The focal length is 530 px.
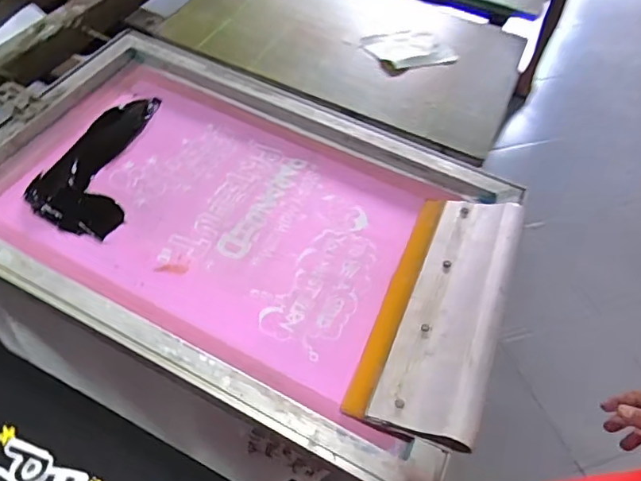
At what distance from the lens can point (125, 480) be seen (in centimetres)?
45.5

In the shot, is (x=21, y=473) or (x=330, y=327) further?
(x=330, y=327)

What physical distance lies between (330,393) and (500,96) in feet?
2.322

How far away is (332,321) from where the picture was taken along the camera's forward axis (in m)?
0.604

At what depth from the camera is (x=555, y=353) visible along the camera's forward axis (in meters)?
1.901

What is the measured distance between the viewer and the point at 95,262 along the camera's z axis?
0.589 m

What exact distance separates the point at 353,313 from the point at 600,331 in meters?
1.600

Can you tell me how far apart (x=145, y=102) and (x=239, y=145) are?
161mm

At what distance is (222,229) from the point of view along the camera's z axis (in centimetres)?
65.9

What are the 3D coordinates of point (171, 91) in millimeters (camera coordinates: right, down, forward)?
(-232, -231, 801)

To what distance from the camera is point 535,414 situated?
1918 millimetres

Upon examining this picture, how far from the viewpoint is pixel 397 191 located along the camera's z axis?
74.6 centimetres

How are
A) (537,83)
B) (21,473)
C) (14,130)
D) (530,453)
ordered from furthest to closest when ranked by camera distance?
1. (537,83)
2. (530,453)
3. (14,130)
4. (21,473)

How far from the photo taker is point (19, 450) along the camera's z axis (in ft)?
1.485

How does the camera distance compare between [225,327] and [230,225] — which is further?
[230,225]

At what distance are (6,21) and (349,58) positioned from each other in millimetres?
583

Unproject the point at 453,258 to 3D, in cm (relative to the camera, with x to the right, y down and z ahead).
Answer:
(15.3, 2.2, 64.2)

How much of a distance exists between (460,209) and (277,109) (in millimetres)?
309

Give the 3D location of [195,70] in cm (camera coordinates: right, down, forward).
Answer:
(-19.9, -26.7, 81.6)

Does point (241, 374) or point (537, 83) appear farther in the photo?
point (537, 83)

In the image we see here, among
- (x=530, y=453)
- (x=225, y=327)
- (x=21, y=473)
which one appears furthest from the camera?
(x=530, y=453)

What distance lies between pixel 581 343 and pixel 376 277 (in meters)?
1.512

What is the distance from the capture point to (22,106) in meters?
0.692
